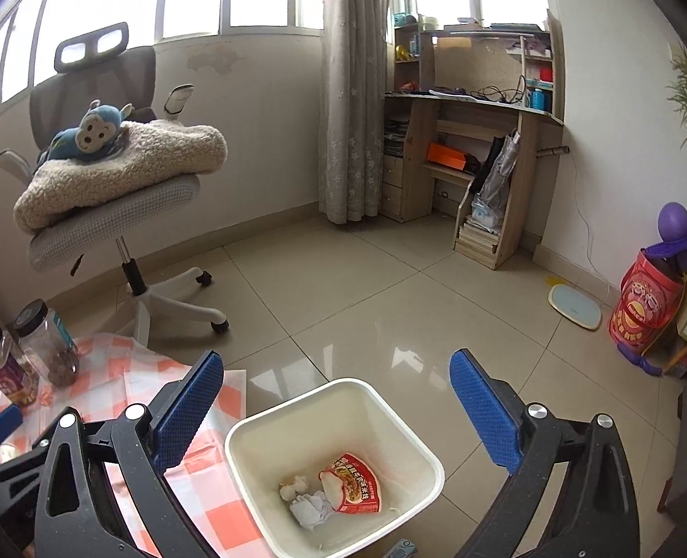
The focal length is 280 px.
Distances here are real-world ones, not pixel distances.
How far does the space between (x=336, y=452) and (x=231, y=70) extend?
58.45 inches

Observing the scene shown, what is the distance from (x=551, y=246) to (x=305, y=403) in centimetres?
132.4

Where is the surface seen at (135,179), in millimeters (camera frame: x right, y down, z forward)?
(-426, -203, 431)

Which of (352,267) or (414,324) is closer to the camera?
(414,324)

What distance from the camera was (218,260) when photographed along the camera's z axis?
1.231 m

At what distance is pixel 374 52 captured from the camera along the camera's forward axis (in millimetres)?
1024

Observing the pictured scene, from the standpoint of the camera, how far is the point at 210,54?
2.802ft

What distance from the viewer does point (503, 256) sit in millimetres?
1146

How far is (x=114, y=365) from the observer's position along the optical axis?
0.378 meters

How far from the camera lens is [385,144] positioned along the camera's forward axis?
1380mm

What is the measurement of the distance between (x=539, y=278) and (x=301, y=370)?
1106 millimetres

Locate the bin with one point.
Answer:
(429, 458)

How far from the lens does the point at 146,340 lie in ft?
2.260

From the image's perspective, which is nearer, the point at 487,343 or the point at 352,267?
the point at 487,343

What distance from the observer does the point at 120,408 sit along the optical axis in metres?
0.313

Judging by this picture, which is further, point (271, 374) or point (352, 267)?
point (352, 267)

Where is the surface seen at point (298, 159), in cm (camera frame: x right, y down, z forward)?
(-24.2, -64.2, 140.4)

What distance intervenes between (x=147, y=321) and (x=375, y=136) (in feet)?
4.212
